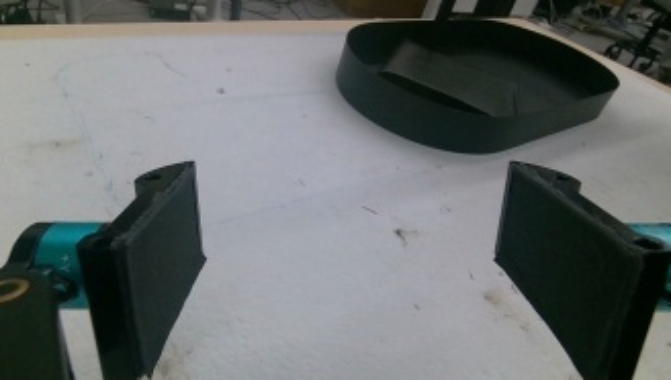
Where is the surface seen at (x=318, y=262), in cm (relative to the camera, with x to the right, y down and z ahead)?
(-0.8, 3.2, 19.4)

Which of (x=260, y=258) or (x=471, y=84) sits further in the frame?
(x=471, y=84)

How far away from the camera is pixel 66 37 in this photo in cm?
30.1

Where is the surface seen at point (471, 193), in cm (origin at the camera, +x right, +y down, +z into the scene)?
(8.0, 0.2, 26.8)

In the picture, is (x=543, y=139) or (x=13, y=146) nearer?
(x=13, y=146)

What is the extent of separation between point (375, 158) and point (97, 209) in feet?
0.513

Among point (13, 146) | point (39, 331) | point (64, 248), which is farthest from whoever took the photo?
point (13, 146)

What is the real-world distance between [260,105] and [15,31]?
18.0 cm

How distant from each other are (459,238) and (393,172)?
2.22 inches

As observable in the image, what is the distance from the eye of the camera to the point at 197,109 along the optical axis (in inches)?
10.56

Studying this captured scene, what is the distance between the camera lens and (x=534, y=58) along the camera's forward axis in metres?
0.494

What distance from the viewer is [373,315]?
17.8 cm

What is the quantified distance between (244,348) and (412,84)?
0.772 feet

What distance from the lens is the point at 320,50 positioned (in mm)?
398

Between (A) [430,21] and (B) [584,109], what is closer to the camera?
(B) [584,109]

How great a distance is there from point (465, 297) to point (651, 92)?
504 mm

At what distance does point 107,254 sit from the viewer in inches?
2.61

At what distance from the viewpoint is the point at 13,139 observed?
0.675 ft

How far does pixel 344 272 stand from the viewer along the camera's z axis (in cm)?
19.3

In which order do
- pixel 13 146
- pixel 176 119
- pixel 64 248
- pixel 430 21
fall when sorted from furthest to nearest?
1. pixel 430 21
2. pixel 176 119
3. pixel 13 146
4. pixel 64 248

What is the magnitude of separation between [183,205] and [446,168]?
22.0 centimetres

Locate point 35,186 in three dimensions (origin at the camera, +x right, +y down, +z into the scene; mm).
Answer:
(-132, -1, 186)

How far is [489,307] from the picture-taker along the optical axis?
7.79 inches
